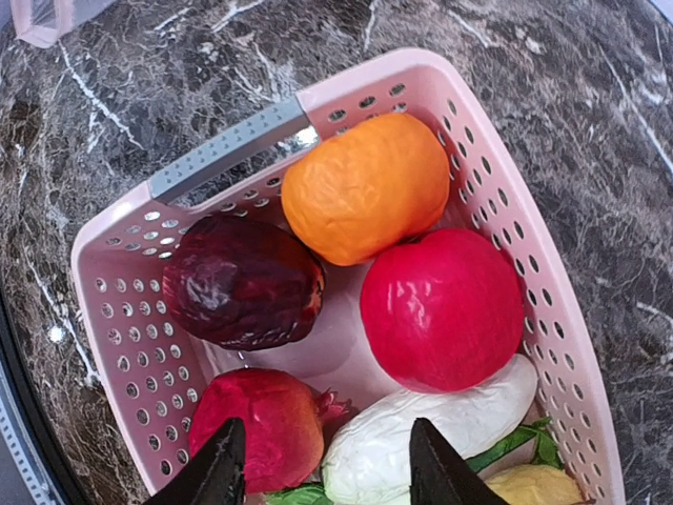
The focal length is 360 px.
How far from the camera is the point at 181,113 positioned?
25.2 cm

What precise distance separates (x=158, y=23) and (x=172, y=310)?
0.284 m

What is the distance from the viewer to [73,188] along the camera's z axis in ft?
0.887

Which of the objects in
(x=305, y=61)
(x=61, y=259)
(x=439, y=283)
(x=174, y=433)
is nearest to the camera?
(x=439, y=283)

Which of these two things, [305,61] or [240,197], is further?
[305,61]

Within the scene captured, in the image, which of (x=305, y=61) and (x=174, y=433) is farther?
(x=305, y=61)

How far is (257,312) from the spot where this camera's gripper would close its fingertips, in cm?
7.7

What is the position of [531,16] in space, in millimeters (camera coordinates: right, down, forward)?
(157, -181, 204)

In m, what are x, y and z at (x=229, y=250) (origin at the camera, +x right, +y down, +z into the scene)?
(-0.044, -0.001, 0.161)

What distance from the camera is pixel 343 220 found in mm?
147

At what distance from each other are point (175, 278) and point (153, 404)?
73 mm

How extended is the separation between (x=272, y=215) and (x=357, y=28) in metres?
0.152

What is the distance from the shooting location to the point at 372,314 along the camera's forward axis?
0.493 feet

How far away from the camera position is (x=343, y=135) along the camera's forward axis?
145mm

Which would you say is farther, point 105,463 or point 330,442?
point 105,463

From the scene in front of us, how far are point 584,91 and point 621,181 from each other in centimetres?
6.9

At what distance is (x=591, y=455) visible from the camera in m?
0.115

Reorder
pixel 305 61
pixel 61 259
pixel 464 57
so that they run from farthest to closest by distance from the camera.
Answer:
pixel 61 259, pixel 305 61, pixel 464 57

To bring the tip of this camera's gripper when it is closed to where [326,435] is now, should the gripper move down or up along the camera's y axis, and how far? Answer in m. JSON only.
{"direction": "down", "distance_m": 0.048}

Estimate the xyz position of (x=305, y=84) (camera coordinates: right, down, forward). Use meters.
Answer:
(-0.015, -0.117, 0.233)

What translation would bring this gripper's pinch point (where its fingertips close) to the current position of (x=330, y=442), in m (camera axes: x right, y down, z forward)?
(0.002, 0.052, 0.087)

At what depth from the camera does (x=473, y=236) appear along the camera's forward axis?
0.148m

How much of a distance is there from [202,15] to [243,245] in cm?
24.3

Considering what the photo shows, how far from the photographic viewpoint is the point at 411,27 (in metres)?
0.221

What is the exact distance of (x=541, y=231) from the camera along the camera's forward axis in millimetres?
117

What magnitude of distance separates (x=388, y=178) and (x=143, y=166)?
20.8cm

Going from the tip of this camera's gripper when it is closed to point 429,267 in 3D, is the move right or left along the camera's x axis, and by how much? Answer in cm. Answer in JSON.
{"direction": "right", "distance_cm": 4.0}
